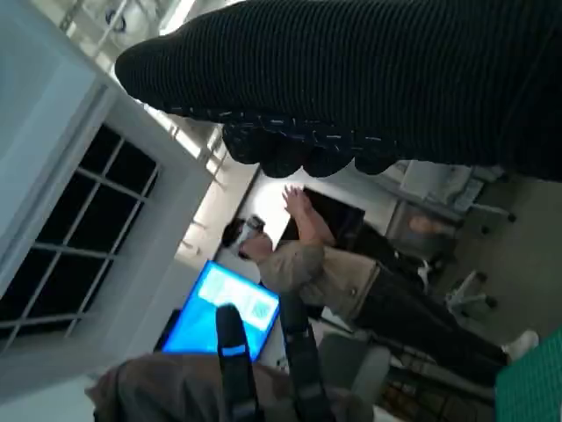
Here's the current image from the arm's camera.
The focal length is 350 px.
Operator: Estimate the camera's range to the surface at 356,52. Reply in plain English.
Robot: Maybe 2.6 inches.
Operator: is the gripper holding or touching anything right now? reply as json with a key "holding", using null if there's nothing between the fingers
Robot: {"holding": null}
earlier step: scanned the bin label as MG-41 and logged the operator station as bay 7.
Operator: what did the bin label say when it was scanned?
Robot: MG-41
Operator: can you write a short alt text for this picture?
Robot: a tilted view from a gripper camera of a person wearing a headset in a lab-like room.
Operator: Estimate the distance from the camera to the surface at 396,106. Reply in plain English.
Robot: 2.6 inches or so.
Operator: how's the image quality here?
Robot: it's a bit soft and grainy, with bright ceiling lights and dark areas elsewhere.
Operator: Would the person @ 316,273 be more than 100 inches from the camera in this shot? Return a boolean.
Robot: False
